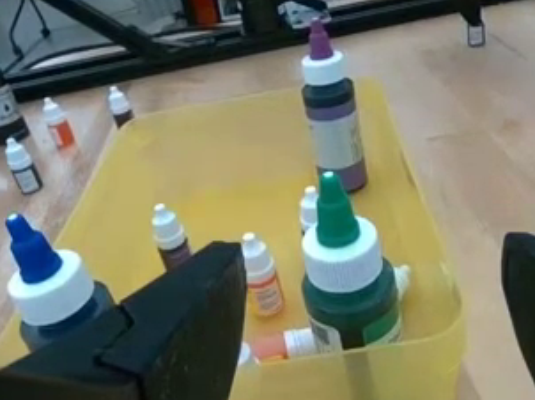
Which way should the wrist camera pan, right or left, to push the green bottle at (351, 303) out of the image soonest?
left

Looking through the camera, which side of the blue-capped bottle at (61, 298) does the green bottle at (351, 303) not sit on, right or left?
left

